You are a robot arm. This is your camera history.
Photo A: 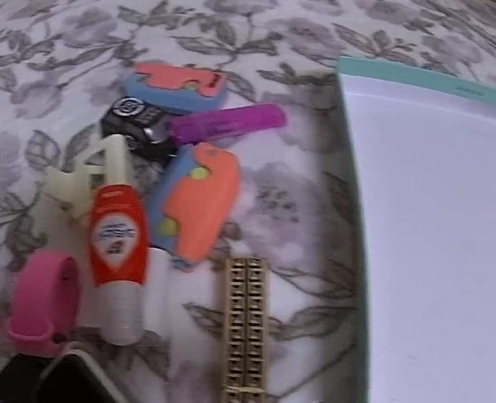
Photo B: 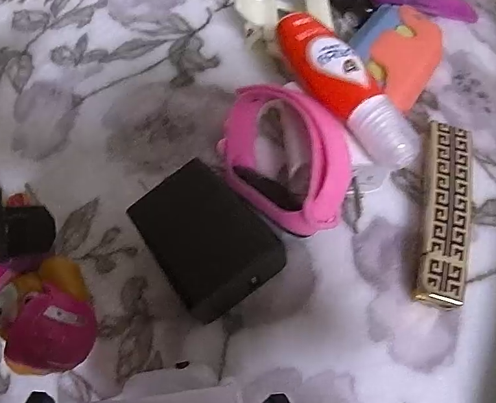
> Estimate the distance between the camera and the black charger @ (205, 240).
14.0 cm.
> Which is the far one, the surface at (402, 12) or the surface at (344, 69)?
The surface at (402, 12).
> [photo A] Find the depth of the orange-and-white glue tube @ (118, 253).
16.2 cm.
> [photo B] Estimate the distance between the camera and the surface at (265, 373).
14.6 cm.
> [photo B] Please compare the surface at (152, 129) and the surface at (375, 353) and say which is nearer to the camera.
The surface at (375, 353).
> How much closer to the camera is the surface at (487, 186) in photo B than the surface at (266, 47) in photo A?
15.9 cm.
